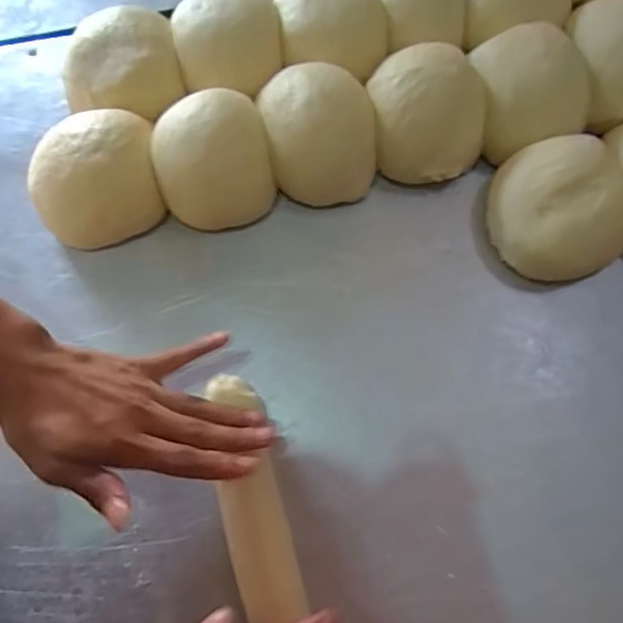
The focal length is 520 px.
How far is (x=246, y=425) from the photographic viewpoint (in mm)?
337

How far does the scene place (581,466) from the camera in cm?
37.4

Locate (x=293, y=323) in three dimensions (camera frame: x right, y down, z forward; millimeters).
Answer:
(-15, 9, 418)

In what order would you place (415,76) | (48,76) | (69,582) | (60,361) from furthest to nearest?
(48,76) > (415,76) > (69,582) > (60,361)

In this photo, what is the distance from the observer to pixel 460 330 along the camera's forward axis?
1.349ft

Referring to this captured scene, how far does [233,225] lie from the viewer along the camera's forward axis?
1.432 feet

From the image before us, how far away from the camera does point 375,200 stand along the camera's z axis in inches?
17.43

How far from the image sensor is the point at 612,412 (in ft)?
1.269

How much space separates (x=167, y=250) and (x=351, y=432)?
0.701 ft

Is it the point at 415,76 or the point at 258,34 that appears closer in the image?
the point at 415,76

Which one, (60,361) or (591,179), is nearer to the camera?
(60,361)

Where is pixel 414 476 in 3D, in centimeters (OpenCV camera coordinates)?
(7.4, 11.9, 37.3)

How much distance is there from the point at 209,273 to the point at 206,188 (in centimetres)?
7.0

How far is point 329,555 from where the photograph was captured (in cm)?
35.3

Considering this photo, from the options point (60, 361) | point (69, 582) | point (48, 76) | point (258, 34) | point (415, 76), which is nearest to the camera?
point (60, 361)

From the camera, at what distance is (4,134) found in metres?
0.478

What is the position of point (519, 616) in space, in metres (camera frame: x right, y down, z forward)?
(0.137, 0.200, 0.339)

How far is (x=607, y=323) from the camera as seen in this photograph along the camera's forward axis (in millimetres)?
411

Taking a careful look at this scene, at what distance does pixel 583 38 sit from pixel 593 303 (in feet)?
0.732

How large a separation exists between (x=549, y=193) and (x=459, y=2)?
7.62 inches

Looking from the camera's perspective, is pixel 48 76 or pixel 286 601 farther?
pixel 48 76

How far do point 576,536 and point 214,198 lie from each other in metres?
0.360

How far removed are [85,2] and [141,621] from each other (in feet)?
1.881
